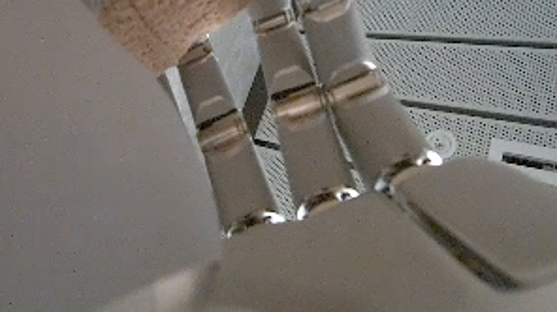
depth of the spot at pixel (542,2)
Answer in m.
1.202 metres
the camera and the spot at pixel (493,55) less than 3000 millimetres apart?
yes
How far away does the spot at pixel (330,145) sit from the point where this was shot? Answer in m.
0.121 metres
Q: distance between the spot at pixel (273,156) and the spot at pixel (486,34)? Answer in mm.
654 millimetres
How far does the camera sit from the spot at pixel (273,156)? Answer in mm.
1334 millimetres
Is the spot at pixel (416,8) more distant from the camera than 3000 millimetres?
no
